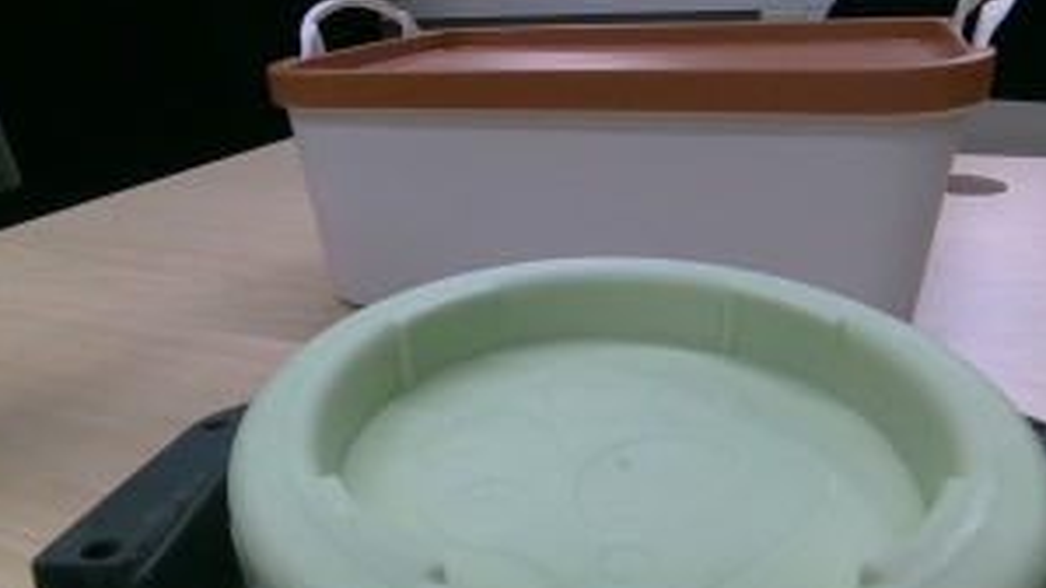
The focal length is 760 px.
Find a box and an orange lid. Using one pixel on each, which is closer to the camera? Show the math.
Box: pixel (739, 145), depth ≈ 23.4 cm
Orange lid: pixel (858, 68), depth ≈ 21.0 cm
Comparison: 21.0 < 23.4
Answer: orange lid
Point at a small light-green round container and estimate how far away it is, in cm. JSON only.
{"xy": [648, 509], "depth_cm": 8.0}
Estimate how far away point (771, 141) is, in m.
0.230
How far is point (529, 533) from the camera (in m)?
0.078
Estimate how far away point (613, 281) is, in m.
0.107
